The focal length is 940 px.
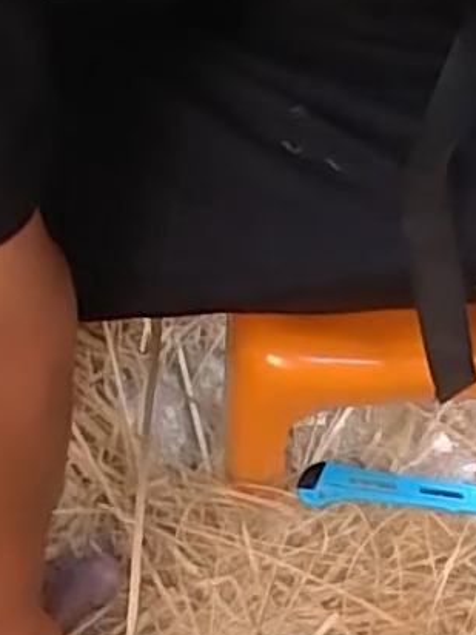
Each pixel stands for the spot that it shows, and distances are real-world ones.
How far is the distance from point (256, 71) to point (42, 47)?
12.7 cm

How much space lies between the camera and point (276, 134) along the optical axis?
40.8cm

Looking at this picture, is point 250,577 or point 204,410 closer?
point 250,577

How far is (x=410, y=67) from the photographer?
1.316ft

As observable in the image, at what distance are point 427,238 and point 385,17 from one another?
9.2 centimetres

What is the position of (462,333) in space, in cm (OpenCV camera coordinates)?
(10.8, 0.8, 44.7)

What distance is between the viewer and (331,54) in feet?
1.312

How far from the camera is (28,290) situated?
13.49 inches

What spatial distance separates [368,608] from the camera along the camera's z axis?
0.649 m

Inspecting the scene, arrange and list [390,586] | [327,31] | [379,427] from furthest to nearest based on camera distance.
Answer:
[379,427], [390,586], [327,31]

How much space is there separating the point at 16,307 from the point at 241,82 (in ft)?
0.440

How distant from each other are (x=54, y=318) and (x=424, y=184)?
0.162m

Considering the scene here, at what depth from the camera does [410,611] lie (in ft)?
2.110

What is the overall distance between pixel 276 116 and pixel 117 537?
39.2 centimetres

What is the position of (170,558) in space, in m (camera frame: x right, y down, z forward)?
(-0.049, 0.175, 0.674)

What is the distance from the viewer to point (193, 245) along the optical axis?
406mm

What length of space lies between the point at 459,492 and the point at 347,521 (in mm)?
86

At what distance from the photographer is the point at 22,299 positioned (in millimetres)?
345

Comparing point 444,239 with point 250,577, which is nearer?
point 444,239

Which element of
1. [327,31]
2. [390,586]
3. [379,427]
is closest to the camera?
[327,31]

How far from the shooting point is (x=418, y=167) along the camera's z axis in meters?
0.400

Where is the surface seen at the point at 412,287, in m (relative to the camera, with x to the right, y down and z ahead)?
(0.080, -0.014, 0.430)
